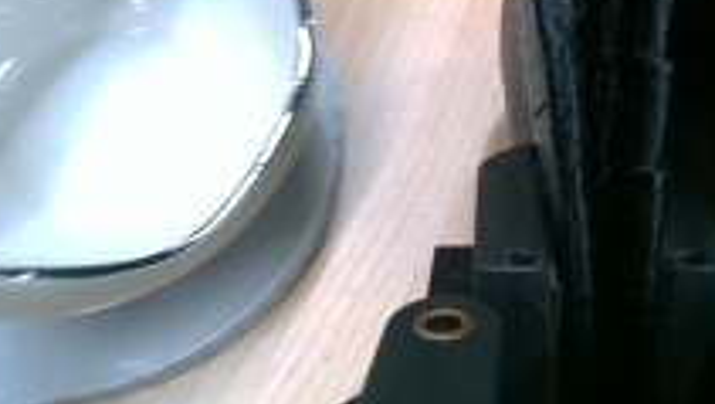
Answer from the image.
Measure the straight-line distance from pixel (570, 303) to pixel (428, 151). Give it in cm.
approx. 18.9 cm
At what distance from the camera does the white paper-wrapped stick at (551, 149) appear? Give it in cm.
not found
